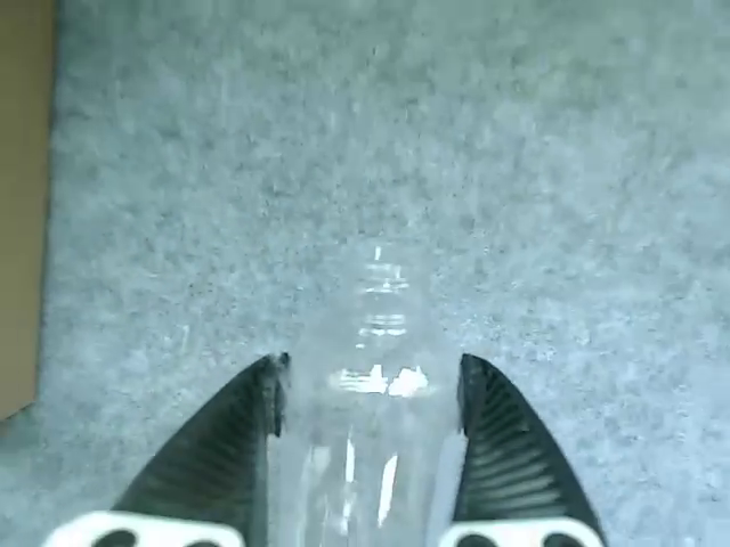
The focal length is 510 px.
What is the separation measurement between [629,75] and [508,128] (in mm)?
50

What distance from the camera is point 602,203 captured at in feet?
0.66

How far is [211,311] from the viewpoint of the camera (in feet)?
0.65

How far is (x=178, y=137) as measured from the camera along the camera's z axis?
18.9cm

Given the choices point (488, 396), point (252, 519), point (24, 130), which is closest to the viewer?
point (252, 519)

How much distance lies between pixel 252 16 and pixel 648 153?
0.16 m

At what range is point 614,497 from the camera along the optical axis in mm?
217

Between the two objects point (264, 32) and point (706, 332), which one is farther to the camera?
point (706, 332)

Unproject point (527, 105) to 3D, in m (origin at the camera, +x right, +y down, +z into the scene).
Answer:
(0.056, -0.064, 0.194)

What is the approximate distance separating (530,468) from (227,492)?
0.05 meters

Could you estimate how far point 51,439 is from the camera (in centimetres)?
20.0

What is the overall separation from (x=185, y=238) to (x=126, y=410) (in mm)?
72

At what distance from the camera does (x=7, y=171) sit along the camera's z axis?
6.44 inches

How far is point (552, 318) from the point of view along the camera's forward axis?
0.21 metres

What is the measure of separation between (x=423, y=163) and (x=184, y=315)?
0.11m

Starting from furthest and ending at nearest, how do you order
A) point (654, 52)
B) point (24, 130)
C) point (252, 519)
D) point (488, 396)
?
point (654, 52)
point (24, 130)
point (488, 396)
point (252, 519)

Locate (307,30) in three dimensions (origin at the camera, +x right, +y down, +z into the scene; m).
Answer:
(-0.025, -0.088, 0.187)

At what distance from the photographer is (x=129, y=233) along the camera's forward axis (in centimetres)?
19.3

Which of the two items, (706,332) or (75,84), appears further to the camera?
(706,332)

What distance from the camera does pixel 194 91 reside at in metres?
0.19

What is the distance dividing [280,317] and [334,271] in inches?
1.09

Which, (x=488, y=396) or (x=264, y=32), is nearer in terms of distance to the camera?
(x=488, y=396)

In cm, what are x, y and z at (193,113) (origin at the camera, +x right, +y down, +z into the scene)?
(-6.7, -5.9, 18.8)
